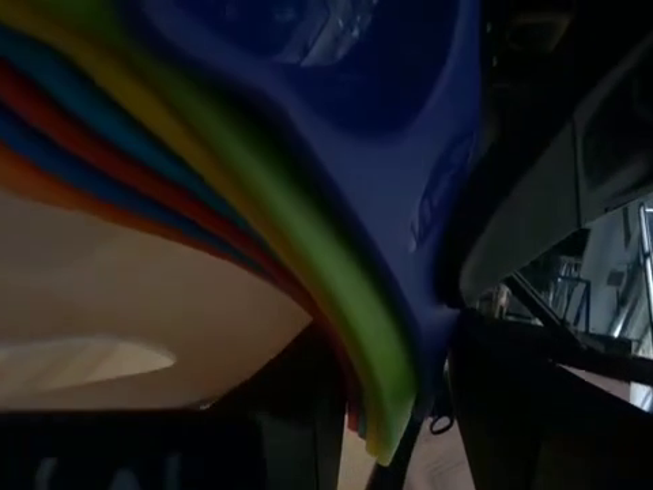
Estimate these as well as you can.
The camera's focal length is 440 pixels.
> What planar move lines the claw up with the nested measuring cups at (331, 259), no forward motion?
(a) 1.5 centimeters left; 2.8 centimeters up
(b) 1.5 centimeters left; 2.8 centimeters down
(a)
